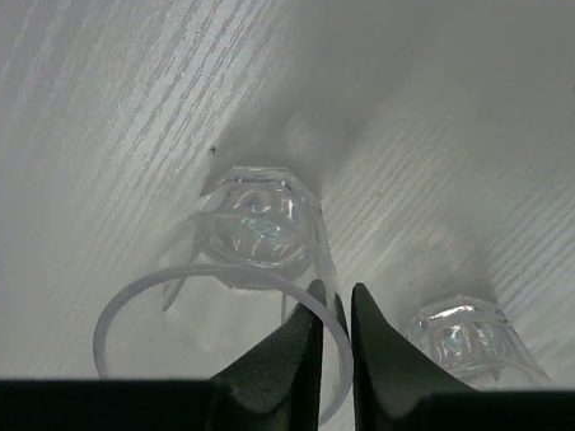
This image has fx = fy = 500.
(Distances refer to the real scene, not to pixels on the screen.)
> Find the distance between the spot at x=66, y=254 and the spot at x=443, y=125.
It's about 0.149 metres.
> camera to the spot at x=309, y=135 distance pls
Approximately 0.169 metres.
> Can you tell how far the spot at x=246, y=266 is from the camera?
That's 0.187 metres.
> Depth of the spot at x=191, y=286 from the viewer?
Maybe 0.203 metres.
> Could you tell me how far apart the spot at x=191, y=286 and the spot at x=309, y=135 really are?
Approximately 0.080 metres.
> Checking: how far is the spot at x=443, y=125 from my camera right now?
That's 0.164 metres.
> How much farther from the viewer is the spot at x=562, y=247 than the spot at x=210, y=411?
The spot at x=562, y=247 sits 0.142 metres further back.
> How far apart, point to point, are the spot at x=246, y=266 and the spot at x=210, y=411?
approx 0.146 metres
